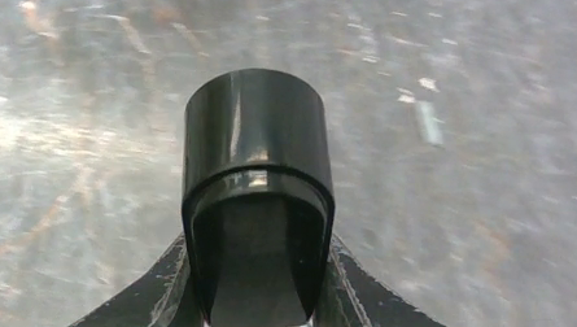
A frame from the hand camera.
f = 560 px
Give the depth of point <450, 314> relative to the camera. 40.6 cm.
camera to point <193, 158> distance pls 10.8 cm.
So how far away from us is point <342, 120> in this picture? 42.7 cm.
